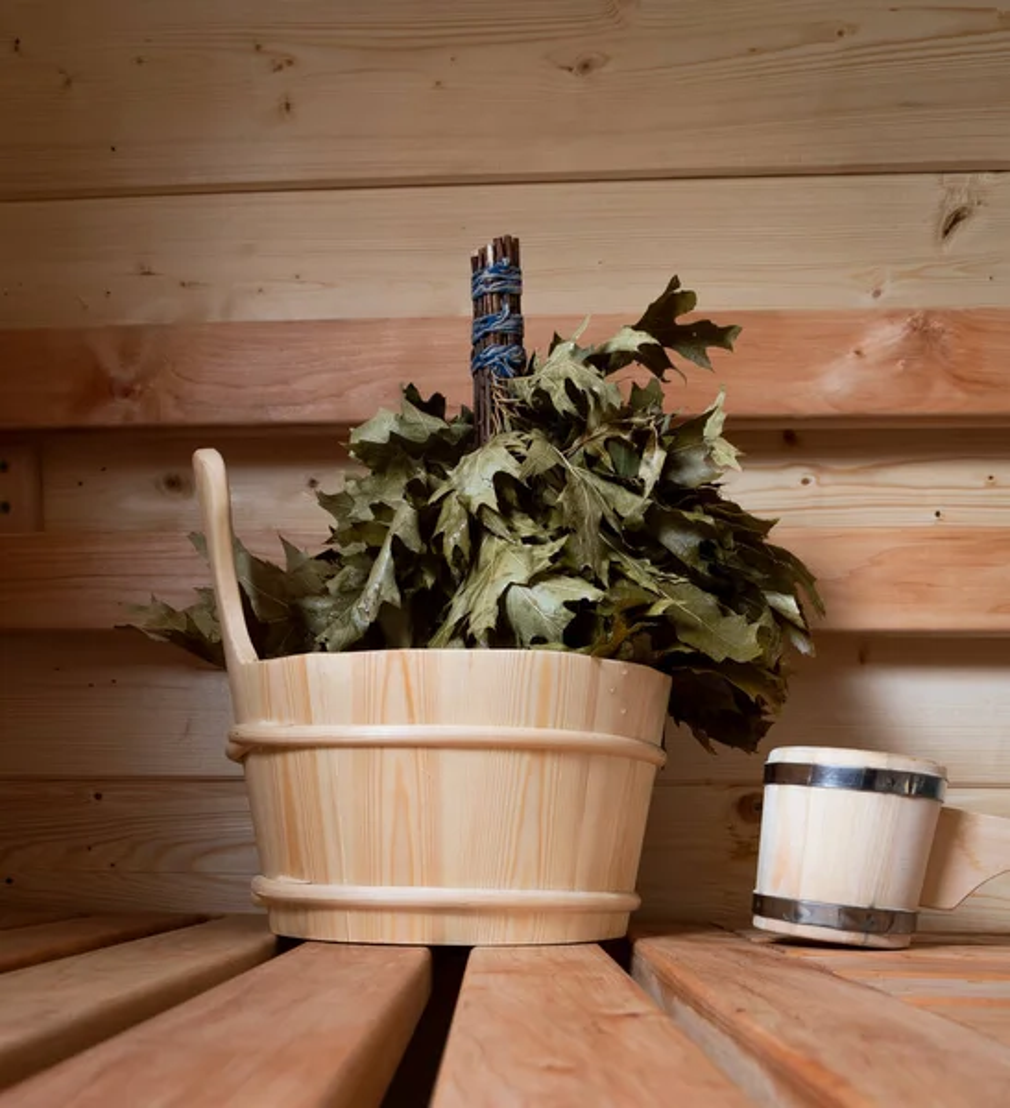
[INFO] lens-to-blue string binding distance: 5 ft
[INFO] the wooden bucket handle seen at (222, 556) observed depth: 5 ft
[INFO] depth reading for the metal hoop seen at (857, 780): 5 ft
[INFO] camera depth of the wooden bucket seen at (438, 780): 5 ft
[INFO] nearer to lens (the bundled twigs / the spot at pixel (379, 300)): the bundled twigs
